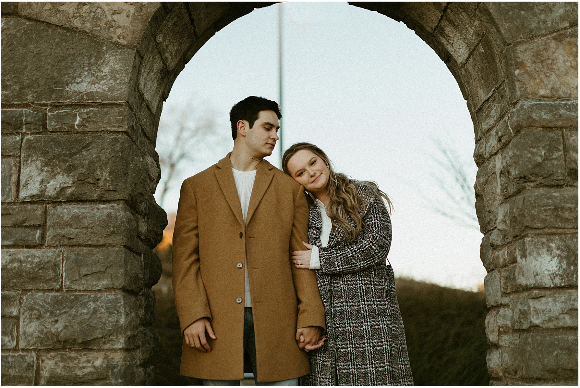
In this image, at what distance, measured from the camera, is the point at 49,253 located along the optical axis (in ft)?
8.15

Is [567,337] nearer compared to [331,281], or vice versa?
[567,337]

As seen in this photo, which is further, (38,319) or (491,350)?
(491,350)

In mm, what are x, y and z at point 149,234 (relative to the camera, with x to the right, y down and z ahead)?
(-737, 212, 2836)

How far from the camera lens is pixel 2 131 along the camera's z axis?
260cm

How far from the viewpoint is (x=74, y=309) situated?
95.7 inches

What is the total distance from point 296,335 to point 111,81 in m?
1.56

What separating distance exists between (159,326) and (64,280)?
3531 millimetres

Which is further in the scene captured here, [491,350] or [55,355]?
[491,350]

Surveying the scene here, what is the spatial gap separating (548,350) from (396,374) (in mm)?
719

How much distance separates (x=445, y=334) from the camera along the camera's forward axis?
6299mm

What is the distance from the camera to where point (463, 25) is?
3.03m

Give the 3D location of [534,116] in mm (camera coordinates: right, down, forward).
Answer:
(1174, -371, 2602)

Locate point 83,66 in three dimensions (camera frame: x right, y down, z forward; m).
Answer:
(-1.02, -0.63, 2.66)

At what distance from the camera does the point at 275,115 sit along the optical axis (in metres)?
3.14

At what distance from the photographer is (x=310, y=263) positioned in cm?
280

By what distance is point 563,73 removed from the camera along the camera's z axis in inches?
106

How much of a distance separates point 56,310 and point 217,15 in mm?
1907

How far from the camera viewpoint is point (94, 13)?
2712mm

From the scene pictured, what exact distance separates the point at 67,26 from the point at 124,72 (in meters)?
0.39

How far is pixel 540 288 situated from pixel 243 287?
1389 mm
